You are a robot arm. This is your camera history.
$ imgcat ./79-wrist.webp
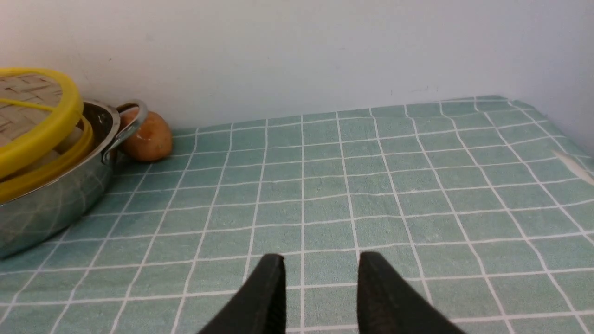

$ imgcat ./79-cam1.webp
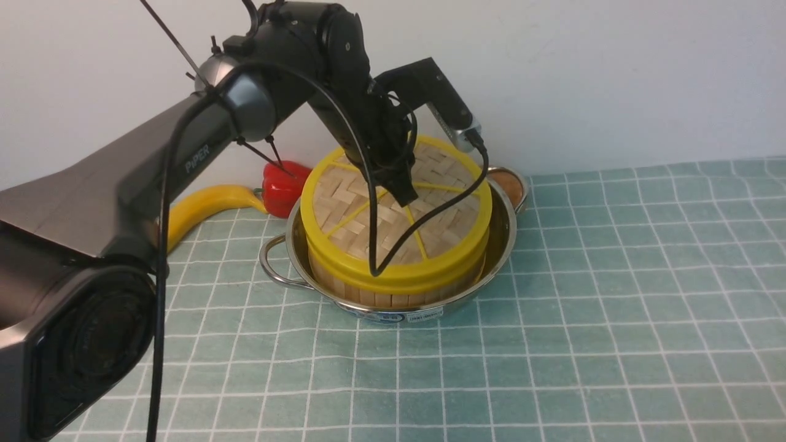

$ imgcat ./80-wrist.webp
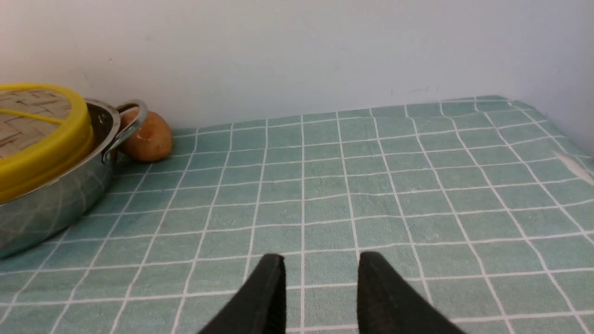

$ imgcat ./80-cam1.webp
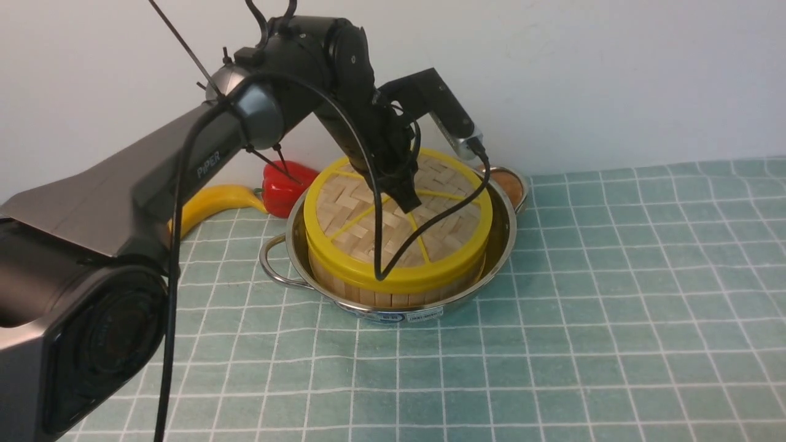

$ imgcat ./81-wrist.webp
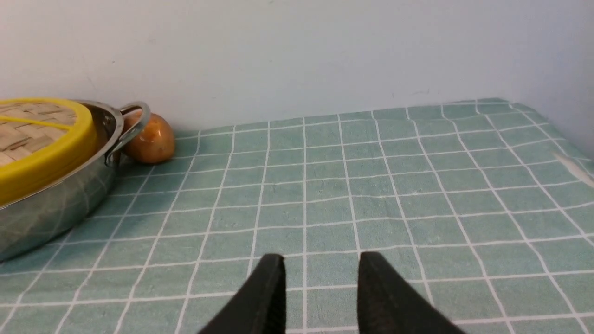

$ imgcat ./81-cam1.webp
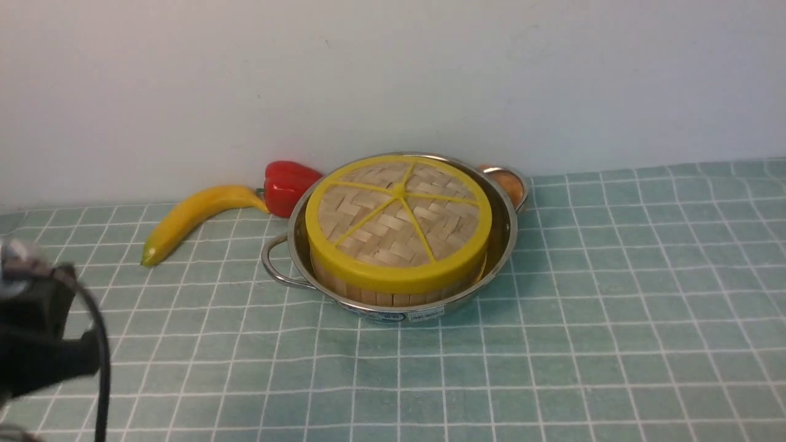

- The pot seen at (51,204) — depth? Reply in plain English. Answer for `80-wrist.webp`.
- The estimated depth of the pot seen at (51,204) from the camera is 0.368 m.
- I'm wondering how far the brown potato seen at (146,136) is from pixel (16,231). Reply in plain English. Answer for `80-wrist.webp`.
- A string stretched from pixel (16,231) to the brown potato seen at (146,136) would measure 0.179 m.
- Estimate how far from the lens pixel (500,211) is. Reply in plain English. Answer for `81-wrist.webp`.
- Measured from the camera, pixel (500,211) is 0.357 m away.
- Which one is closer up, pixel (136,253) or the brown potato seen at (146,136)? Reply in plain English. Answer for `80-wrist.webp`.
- Pixel (136,253) and the brown potato seen at (146,136) differ in depth, and the closer of them is pixel (136,253).
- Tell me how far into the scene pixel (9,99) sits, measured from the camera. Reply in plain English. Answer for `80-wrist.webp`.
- The range from the camera to pixel (9,99) is 0.464 m.
